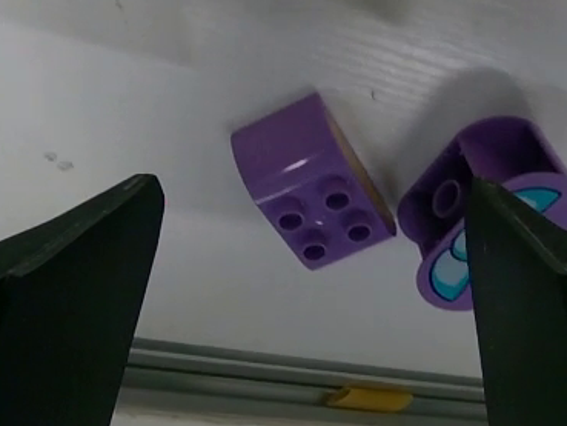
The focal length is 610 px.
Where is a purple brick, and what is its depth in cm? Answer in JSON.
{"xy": [305, 179], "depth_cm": 17.9}
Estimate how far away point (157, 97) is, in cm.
18.1
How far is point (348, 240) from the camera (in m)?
0.192
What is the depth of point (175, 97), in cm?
18.2
